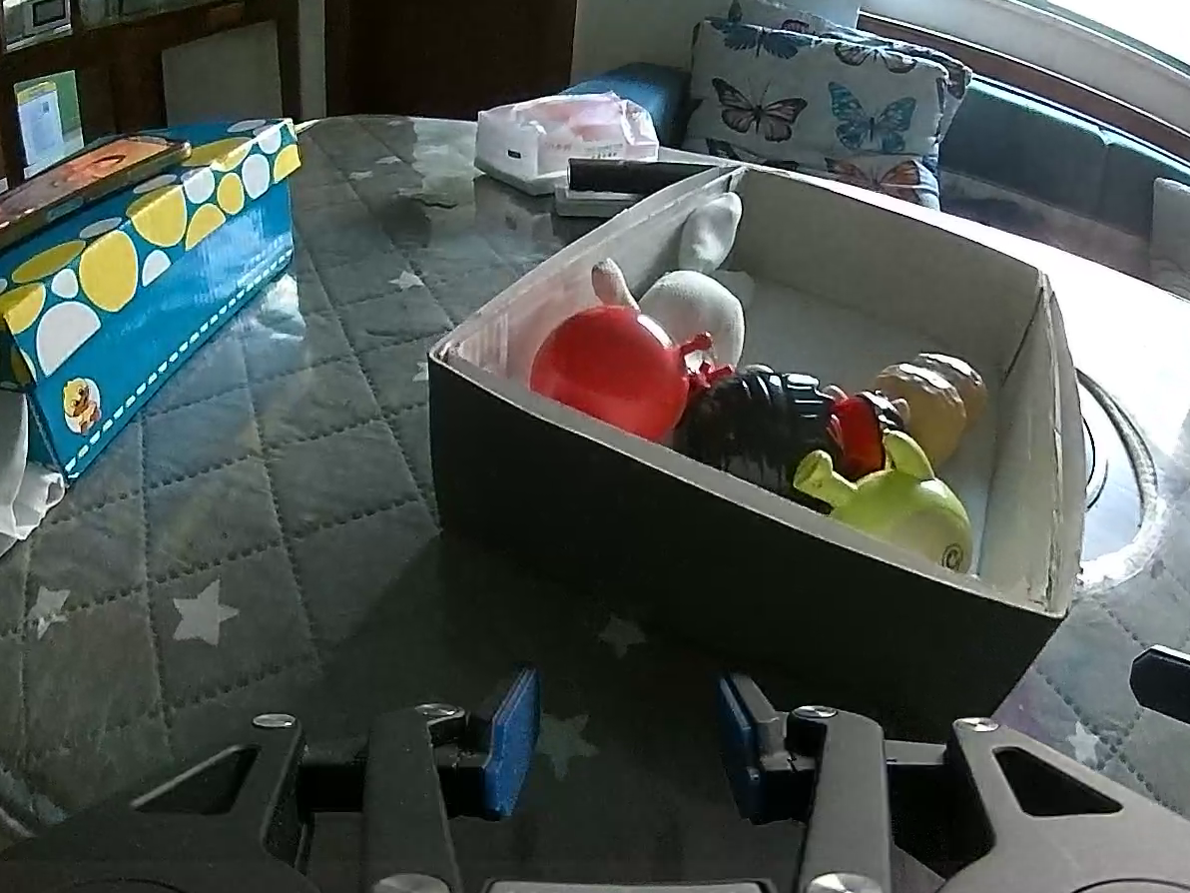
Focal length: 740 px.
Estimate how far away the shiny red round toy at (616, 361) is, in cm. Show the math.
True size ≈ 4.5 cm
Edge pixels: (551, 333), (688, 392)
Size in pixels = √((688 − 551)² + (392 − 333)²) = 149 px
Distance from the camera = focal length × true size / size in pixels = 740 × 4.5 / 149 = 22.3 cm
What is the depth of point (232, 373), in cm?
31.1
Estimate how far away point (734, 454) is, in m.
0.232
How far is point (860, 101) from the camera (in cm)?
145.1
